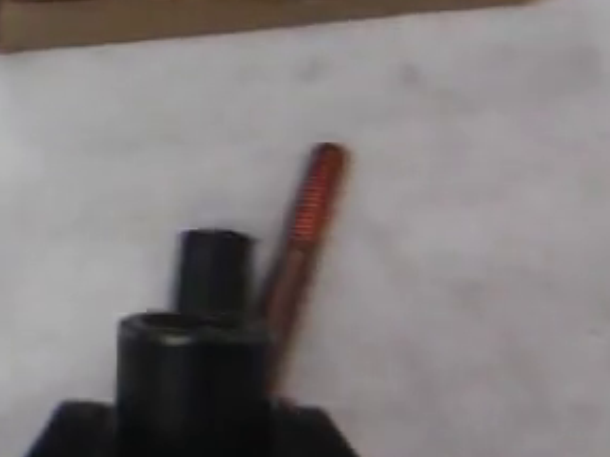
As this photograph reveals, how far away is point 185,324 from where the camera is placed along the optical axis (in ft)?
0.385

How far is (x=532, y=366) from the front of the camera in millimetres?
287

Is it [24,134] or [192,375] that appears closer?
[192,375]

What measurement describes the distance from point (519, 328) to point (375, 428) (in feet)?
0.160

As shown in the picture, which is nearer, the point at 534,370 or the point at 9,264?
the point at 9,264

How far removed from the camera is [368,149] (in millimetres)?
281

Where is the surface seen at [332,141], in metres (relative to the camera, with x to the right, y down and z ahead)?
(0.007, -0.023, 0.278)

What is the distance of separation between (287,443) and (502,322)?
0.618 ft

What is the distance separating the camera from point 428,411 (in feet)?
0.907

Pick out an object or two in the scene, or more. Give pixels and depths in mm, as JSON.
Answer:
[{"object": "loose black sleeve", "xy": [217, 264], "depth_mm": 248}, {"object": "loose copper bolt", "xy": [298, 268], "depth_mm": 261}]

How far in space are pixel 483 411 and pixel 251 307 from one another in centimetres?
6.8

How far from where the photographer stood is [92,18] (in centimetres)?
23.8

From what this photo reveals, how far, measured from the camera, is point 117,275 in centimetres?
25.5

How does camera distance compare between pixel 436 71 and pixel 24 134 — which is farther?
pixel 436 71

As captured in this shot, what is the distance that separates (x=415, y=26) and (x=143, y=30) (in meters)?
0.078

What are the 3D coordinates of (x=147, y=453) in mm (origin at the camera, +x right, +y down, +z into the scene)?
(-17, 24, 113)

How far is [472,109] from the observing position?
29.2 cm

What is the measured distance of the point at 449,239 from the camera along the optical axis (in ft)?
0.935
